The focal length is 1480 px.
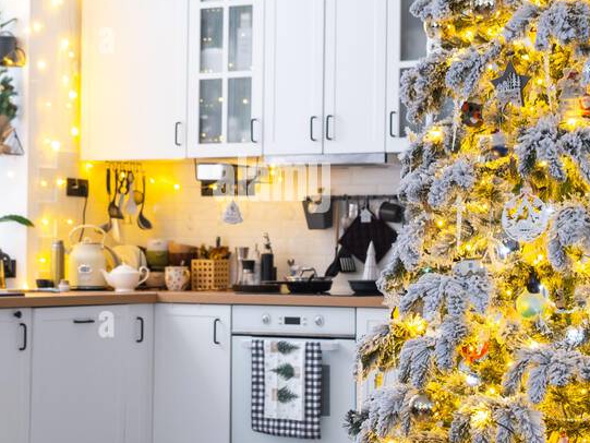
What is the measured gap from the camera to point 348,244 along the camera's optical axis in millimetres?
6301

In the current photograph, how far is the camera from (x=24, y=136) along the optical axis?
21.3ft

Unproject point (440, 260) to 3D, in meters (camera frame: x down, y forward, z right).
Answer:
(0.09, 3.54, 0.35)

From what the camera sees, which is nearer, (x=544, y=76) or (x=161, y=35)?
(x=544, y=76)

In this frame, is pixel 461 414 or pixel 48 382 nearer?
pixel 461 414

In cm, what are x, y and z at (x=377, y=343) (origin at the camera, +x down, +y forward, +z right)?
(29, 356, 20)

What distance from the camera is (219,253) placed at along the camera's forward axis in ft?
21.8

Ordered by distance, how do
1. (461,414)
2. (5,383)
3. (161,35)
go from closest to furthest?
(461,414), (5,383), (161,35)

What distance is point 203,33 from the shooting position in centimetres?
649

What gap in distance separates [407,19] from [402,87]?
8.11 ft

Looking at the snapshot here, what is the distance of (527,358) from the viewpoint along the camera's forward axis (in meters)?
3.31

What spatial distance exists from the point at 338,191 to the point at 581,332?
3.14 m

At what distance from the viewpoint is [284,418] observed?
19.0 ft

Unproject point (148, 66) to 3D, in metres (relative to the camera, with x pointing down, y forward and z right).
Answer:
(-0.69, 6.61, -0.65)

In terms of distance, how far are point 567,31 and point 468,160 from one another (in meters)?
0.38

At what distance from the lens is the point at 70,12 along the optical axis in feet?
22.1

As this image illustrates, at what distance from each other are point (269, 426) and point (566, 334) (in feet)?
8.56

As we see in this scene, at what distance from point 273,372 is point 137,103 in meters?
1.51

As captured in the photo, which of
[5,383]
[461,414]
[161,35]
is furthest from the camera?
[161,35]

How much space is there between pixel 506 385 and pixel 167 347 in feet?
9.91

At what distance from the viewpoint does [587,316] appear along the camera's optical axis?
3.37 m

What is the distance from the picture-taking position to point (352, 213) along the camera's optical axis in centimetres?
638

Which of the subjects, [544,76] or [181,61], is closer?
[544,76]
